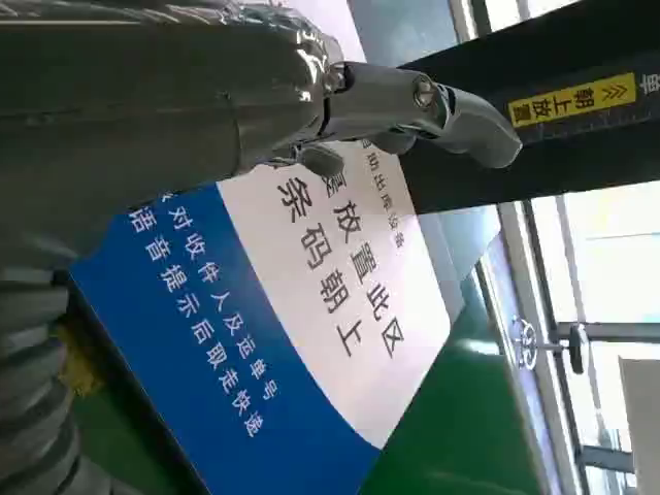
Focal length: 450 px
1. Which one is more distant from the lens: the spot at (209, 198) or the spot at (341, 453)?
The spot at (341, 453) is farther.
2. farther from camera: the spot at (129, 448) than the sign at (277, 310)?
Nope.
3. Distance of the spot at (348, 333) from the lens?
35.2 cm from the camera.
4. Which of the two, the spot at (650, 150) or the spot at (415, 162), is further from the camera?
The spot at (415, 162), I'd say.
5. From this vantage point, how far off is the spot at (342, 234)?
I'd say 35.8 cm.
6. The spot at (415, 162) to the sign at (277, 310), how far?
Estimated: 21.1 cm.
